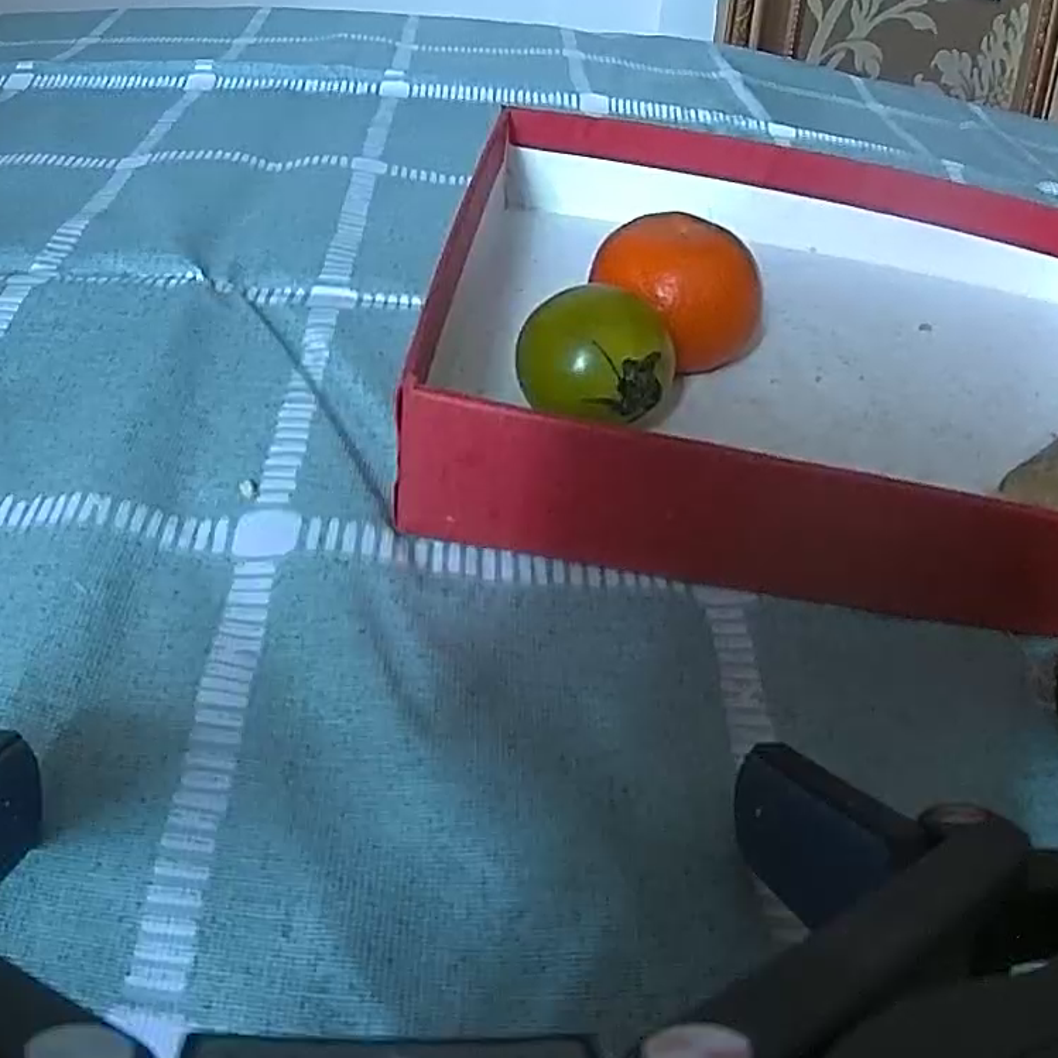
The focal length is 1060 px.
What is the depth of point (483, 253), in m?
0.294
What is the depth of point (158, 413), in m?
0.241
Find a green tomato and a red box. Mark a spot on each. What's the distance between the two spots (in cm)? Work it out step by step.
Green tomato: pixel (595, 349), depth ≈ 21.8 cm
Red box: pixel (752, 502), depth ≈ 18.5 cm
Gap across the image ≈ 3.9 cm
Depth gap = 21.8 - 18.5 = 3.3 cm
Distance = √(gap across the image² + depth gap²) = √(3.9² + 3.3²) = 5.1 cm
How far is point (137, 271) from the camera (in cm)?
29.9
